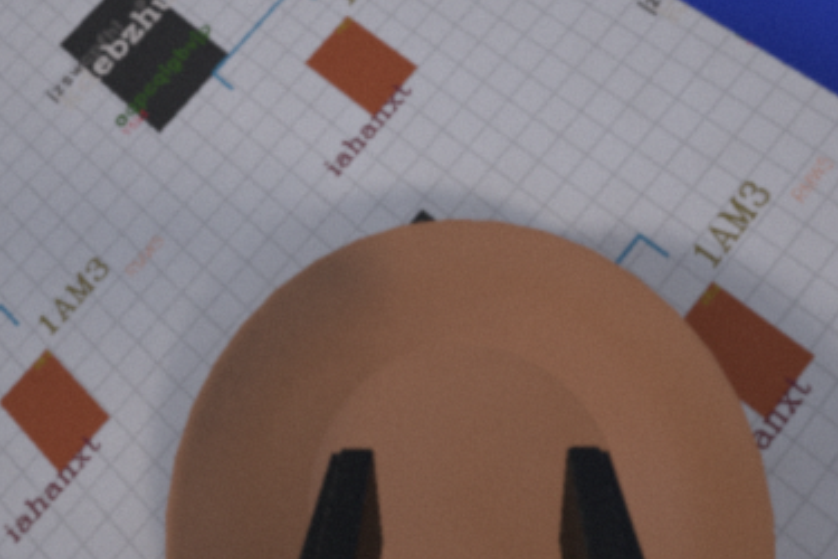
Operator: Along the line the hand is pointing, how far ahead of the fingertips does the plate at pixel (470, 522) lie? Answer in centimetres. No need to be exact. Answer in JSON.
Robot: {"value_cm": 6}
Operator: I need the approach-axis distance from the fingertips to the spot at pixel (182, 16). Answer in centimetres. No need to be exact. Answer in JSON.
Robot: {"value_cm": 21}
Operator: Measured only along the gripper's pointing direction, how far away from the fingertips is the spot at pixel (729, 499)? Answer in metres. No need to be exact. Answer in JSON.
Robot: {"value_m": 0.05}
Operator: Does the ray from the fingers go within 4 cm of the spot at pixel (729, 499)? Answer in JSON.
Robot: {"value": false}
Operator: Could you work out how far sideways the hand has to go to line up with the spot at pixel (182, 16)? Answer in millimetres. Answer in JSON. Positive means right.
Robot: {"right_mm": -126}
